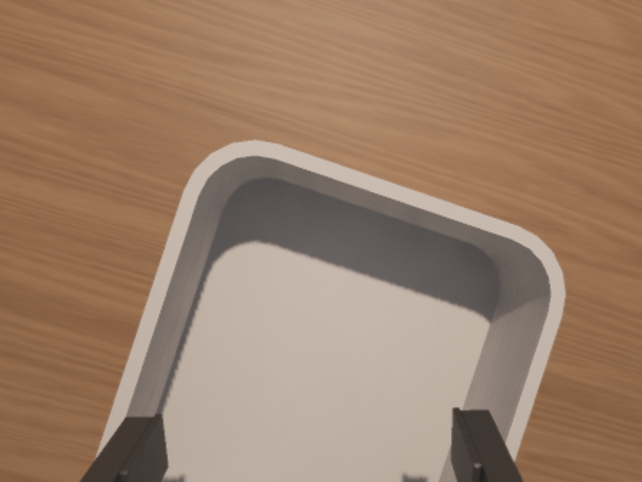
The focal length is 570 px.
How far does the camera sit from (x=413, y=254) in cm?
19.3

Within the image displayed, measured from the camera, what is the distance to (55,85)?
196mm

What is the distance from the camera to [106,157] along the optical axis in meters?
0.195

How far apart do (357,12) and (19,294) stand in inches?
5.86

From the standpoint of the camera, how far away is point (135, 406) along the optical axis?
0.513ft

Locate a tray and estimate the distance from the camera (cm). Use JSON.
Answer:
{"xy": [323, 388], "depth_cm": 19.1}

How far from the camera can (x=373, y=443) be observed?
191mm

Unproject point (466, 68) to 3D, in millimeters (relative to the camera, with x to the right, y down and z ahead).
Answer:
(51, -60, 198)

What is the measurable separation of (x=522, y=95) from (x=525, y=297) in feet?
0.245

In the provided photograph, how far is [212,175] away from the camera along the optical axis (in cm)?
15.3

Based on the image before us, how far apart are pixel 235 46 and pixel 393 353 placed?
11.7cm

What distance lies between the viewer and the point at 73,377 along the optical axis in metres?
0.193

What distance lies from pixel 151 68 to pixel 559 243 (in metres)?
0.153

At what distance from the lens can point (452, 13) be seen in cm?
19.9

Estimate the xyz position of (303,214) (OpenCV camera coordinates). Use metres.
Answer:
(-0.006, -0.009, 0.193)
